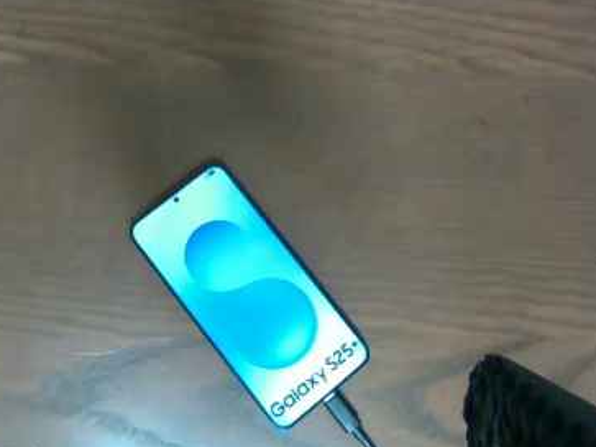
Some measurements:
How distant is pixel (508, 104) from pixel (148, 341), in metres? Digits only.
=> 0.29
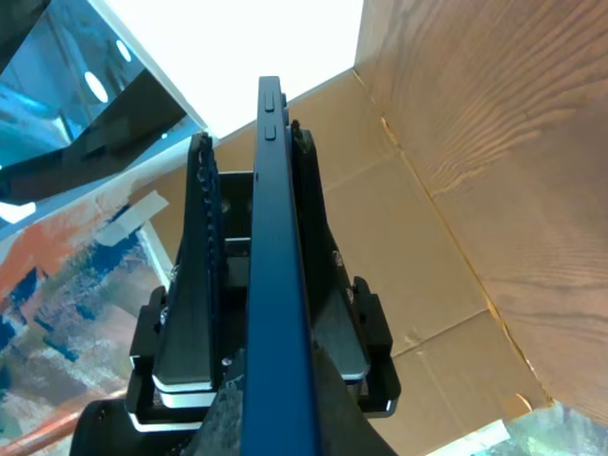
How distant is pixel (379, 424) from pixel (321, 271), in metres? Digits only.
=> 0.87
